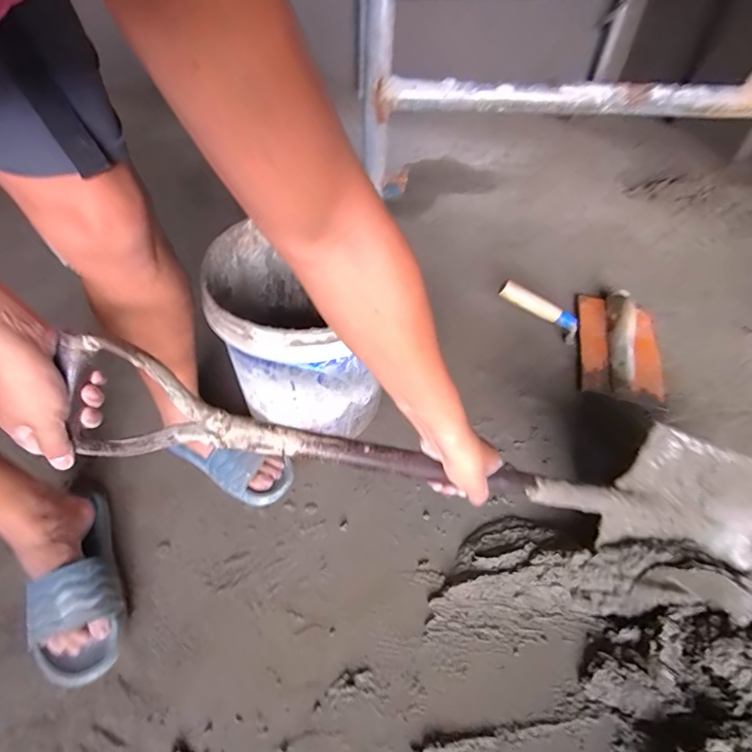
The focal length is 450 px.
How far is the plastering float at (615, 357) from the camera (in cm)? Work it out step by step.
Edge pixels: (625, 291), (625, 401)
Real size ≈ 23.9 cm
Size in the image = 401 - 291 = 110 px
Distance from the camera = focal length * real size / size in the image = 450 * 23.9 / 110 = 97.8 cm
